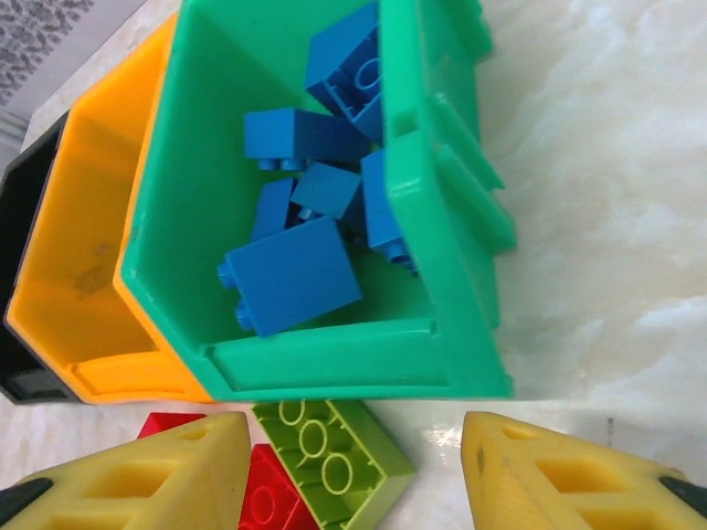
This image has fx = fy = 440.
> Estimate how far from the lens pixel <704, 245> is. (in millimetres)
~122 millimeters
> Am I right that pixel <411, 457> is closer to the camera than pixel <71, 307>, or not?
Yes
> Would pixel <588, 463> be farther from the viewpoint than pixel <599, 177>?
No
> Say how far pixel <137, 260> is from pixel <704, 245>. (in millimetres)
~178 millimeters
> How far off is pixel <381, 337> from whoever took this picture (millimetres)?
~125 millimeters
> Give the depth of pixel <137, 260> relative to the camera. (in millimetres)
~153 millimeters
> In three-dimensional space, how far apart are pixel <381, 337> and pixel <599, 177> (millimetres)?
~92 millimeters
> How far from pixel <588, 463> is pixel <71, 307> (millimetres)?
~263 millimeters
